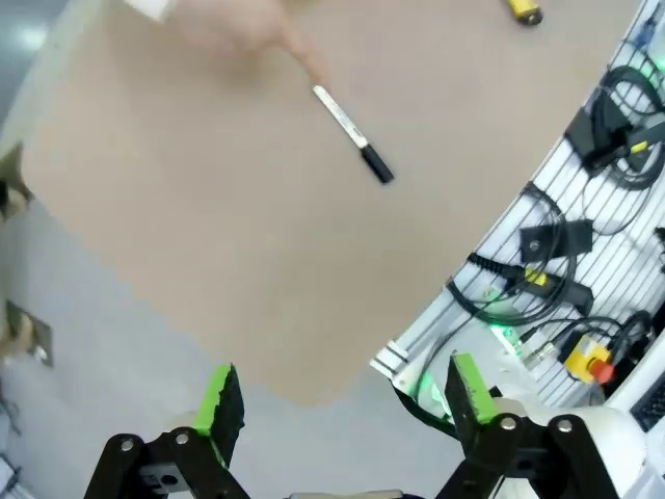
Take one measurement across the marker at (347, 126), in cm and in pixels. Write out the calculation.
Real size ≈ 13.5 cm
Edges: (315, 85), (389, 181)
Size in pixels = √((389 − 315)² + (181 − 85)²) = 121 px
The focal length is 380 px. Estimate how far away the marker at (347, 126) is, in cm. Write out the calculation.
Distance = focal length × real size ÷ size in pixels = 380 × 13.5 ÷ 121 = 42.4 cm
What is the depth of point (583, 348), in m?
0.557
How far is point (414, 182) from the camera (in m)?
0.413
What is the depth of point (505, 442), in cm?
8.8
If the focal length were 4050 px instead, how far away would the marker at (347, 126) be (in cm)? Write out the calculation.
Distance = focal length × real size ÷ size in pixels = 4050 × 13.5 ÷ 121 = 451.9 cm
